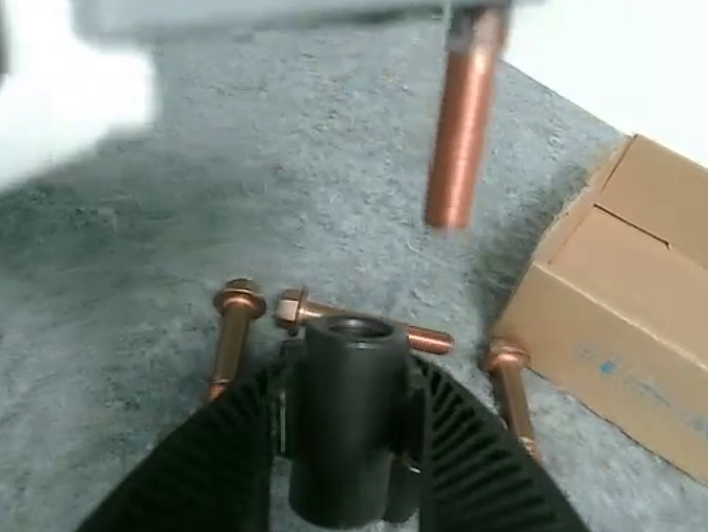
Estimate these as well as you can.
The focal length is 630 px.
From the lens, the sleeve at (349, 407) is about 11 centimeters away.
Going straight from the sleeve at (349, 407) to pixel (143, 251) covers 18 centimeters.
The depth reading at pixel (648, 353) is 22 centimeters.
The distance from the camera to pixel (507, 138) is 41 centimeters.
